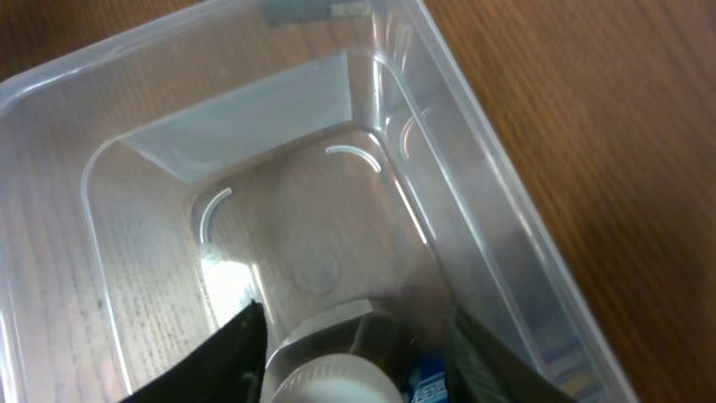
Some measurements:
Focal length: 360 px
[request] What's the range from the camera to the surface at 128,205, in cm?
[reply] 19.2 cm
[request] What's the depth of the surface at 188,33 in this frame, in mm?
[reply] 103 mm
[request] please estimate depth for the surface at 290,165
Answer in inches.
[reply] 7.7 in
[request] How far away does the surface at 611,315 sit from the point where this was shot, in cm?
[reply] 17.6 cm
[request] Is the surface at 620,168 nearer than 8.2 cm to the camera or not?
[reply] nope
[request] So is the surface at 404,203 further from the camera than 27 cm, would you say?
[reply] nope
